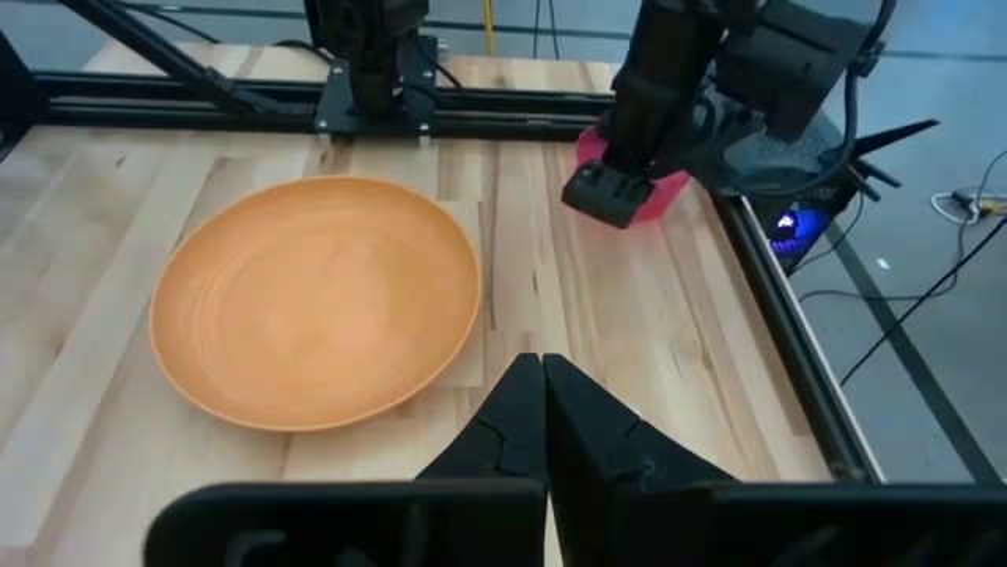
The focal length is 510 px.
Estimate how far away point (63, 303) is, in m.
0.41
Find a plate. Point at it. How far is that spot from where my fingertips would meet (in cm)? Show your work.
Where the fingertips would meet: pixel (549, 376), depth ≈ 10.9 cm
Plate: pixel (317, 298), depth ≈ 42.2 cm
Forward = object depth - fingertip depth = 42.2 - 10.9 = 31.3 cm
Right of the fingertips ≈ -16.1 cm
Down from the fingertips ≈ -1.1 cm
Distance = sqrt(forward^2 + right^2 + down^2) = sqrt(31.3^2 + (-16.1)^2 + (-1.1)^2) = 35.2 cm
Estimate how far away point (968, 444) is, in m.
1.31
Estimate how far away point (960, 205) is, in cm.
197.9
